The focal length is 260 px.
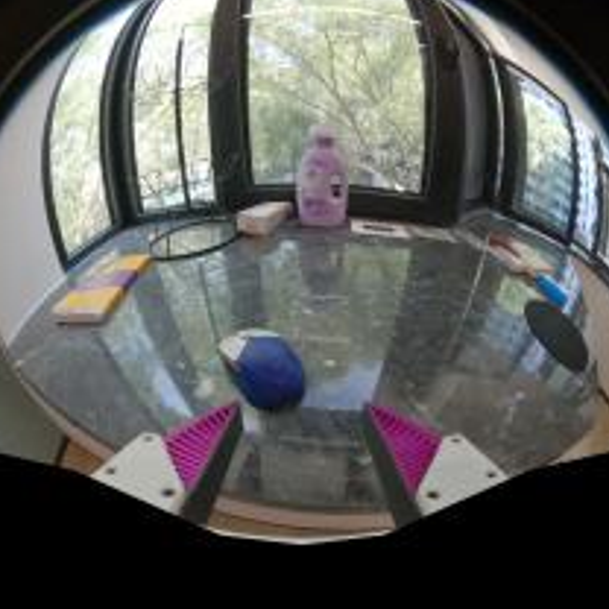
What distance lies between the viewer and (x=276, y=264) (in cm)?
47.6

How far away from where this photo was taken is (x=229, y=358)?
0.247 meters

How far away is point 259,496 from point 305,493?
0.123 ft

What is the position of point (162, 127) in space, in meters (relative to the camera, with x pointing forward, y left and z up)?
(0.620, 0.493, 0.628)

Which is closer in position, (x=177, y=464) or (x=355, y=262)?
(x=177, y=464)

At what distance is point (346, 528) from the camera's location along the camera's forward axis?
0.146 metres

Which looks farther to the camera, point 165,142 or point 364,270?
point 165,142

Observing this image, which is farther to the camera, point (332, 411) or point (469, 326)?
point (469, 326)

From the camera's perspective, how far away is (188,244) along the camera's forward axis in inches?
22.98

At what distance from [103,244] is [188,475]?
971mm

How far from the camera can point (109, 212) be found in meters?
0.722

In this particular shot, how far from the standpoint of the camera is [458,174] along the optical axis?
589 millimetres

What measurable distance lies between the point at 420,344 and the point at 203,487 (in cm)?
29.4

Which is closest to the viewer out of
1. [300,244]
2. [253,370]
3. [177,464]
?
[177,464]

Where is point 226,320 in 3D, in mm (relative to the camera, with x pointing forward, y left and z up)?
(342, 107, -22)

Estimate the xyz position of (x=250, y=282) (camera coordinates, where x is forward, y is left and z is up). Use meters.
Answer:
(0.423, 0.091, 0.037)

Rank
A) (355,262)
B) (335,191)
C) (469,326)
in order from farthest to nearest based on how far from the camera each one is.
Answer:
(335,191), (355,262), (469,326)

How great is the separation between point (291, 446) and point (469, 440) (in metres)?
0.176

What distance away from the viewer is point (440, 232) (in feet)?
2.164

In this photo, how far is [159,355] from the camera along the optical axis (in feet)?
0.928

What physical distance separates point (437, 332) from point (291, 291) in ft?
0.745

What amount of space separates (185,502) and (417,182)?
85.4cm

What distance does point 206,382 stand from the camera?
0.837 feet
